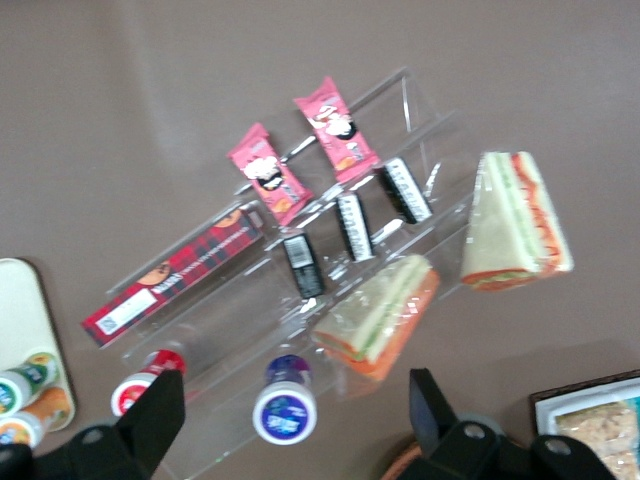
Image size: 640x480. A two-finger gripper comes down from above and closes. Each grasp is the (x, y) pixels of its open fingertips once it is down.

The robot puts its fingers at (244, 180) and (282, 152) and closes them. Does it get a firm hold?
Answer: Yes

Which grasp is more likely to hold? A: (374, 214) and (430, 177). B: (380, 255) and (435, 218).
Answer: A

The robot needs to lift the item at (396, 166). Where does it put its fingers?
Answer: [[380, 201], [419, 180]]

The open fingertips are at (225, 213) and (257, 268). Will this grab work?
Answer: No

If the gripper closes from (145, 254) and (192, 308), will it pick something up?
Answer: Yes

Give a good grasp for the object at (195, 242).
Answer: [[163, 254], [194, 294]]

